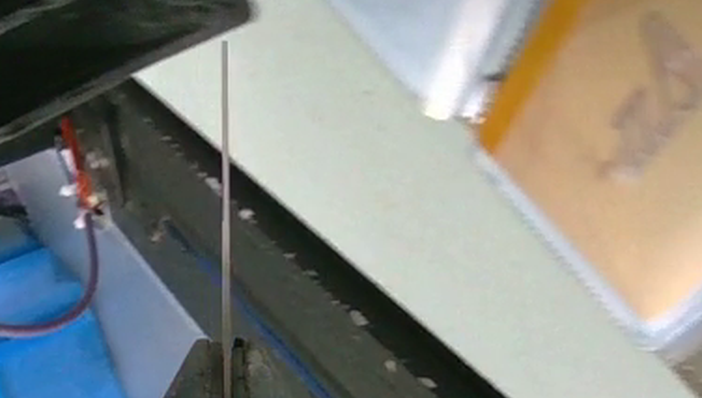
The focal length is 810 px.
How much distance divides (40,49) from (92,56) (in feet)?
0.04

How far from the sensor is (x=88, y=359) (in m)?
0.72

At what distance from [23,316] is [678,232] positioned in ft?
2.19

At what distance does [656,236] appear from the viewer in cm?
15.6

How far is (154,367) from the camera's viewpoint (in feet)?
1.93

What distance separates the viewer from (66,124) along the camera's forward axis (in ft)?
1.57

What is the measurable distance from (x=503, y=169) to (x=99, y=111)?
31.2 cm

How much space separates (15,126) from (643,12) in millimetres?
138

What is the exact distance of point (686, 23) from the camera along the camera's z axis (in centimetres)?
13.6

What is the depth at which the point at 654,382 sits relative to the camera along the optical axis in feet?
0.60

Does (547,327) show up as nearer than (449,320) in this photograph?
Yes

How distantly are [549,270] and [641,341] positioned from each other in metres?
0.03

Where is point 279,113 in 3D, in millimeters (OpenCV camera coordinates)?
(-26, -29, 281)

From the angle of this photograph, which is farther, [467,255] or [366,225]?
[366,225]

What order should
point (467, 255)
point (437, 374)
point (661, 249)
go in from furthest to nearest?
point (437, 374)
point (467, 255)
point (661, 249)

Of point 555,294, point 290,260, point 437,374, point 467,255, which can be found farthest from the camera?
point 290,260

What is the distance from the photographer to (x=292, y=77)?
266mm

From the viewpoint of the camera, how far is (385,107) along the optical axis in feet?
0.75

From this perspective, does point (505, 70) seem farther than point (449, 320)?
No

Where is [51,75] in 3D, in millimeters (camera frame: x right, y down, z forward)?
(-74, -30, 191)

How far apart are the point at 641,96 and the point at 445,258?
0.09 m

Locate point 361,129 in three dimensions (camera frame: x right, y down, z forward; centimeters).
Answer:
(0.2, -2.0, 24.4)

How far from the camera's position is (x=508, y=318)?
0.714ft
